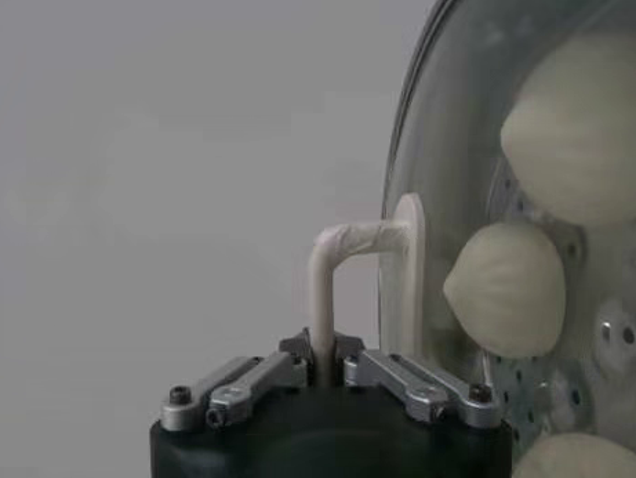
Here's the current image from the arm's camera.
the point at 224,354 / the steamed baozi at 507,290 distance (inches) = 13.4
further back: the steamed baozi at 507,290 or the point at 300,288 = point at 300,288
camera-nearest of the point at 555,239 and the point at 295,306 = point at 555,239
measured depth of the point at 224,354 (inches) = 19.3
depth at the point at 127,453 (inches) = 18.5
